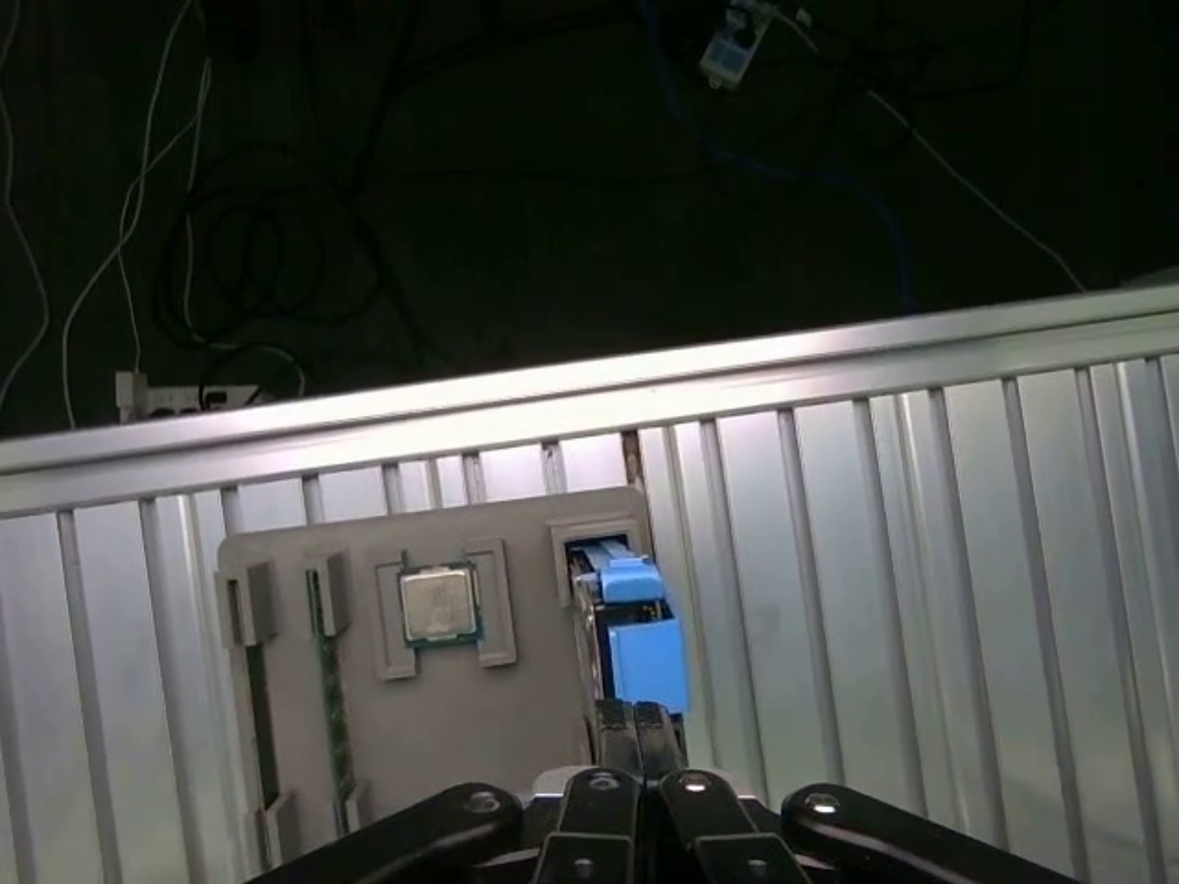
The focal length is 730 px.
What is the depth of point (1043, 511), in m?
0.372
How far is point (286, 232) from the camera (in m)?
1.178
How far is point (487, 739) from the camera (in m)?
0.349
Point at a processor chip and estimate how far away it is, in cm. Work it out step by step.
Position in the image: (439, 603)
Endpoints: (436, 567), (443, 642)
Size in pixels = √((443 - 436)² + (642 - 567)²) = 75 px
True size ≈ 3.5 cm
Depth = focal length · true size / size in pixels = 730 · 3.5 / 75 = 34.1 cm
